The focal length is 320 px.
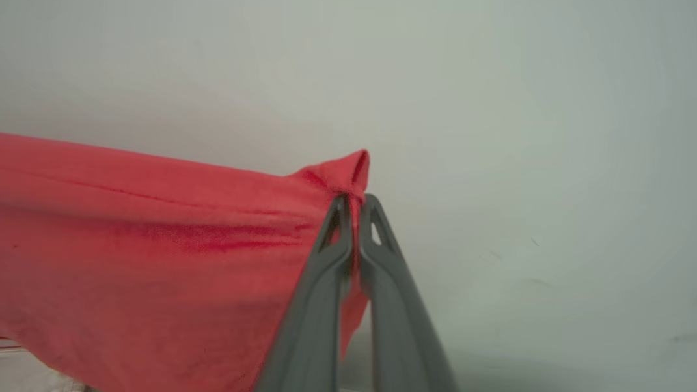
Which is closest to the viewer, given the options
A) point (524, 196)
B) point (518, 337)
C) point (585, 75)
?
point (585, 75)

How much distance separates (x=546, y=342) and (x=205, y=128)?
0.409 m

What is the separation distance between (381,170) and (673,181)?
219 millimetres

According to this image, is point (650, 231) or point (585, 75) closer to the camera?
point (585, 75)

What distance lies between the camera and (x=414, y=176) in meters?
0.250

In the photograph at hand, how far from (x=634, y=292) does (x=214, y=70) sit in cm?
42.3

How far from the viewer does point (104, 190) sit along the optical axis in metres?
0.169

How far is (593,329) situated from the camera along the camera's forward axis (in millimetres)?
327

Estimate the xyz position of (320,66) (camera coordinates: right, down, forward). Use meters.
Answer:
(-0.019, -0.090, 0.216)

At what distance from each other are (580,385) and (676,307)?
0.534 ft

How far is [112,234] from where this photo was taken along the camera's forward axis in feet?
0.564

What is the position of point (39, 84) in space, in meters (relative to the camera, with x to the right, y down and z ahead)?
(-0.271, -0.097, 0.266)

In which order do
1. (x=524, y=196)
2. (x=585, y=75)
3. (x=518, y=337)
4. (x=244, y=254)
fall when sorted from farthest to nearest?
(x=518, y=337) → (x=524, y=196) → (x=585, y=75) → (x=244, y=254)

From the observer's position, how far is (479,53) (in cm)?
20.1

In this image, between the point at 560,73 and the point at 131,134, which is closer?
the point at 560,73

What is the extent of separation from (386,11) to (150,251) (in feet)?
0.692

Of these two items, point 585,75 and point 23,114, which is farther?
point 23,114

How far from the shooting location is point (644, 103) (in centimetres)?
19.7

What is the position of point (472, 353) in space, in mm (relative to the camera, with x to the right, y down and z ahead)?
(148, 187, 377)

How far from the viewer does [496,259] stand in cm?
28.9

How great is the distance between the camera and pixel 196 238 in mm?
168

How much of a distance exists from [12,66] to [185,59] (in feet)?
0.585

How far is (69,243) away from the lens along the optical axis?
17.3 cm
